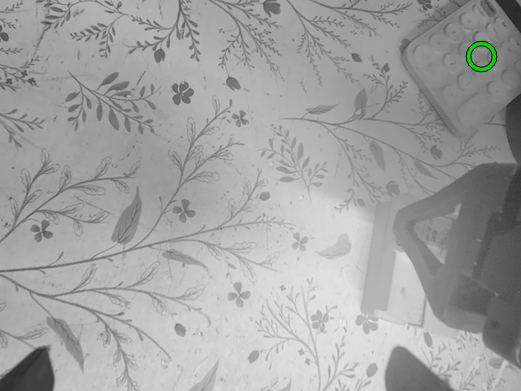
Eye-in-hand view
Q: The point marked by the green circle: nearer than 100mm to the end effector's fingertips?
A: No.
